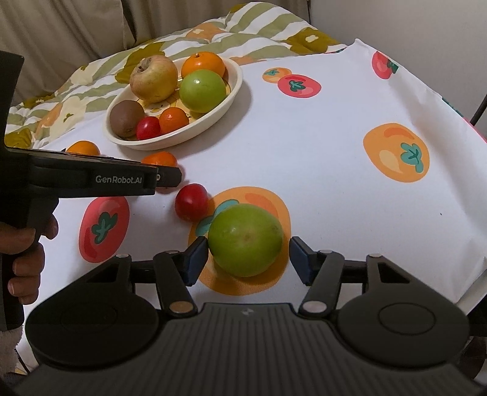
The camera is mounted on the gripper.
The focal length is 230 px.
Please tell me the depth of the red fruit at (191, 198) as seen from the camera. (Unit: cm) Roughly 18.5 centimeters
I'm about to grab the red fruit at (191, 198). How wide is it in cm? Roughly 2.9 centimeters
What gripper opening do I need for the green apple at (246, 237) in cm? Roughly 4.5 centimeters
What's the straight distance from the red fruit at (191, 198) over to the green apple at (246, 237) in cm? Roughly 7.7 centimeters
